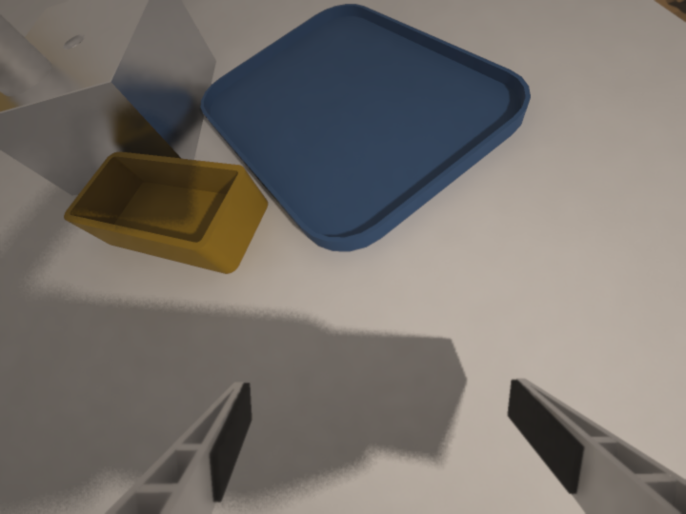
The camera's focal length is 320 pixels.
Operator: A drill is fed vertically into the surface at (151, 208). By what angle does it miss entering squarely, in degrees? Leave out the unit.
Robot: 0
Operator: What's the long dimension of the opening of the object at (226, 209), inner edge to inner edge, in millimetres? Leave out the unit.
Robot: 99
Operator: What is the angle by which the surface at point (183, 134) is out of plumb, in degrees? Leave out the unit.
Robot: 0
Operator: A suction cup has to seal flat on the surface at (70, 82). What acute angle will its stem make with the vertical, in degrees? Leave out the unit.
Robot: 0
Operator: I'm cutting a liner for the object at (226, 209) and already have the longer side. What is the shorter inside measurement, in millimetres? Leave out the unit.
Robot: 45
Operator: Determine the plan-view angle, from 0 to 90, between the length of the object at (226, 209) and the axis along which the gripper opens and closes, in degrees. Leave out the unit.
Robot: 19
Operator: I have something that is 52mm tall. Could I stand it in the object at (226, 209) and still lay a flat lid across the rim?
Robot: nope
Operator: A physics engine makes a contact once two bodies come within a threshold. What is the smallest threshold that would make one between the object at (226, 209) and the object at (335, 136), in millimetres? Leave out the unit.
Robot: 4
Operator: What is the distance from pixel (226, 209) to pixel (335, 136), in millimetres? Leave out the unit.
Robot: 88
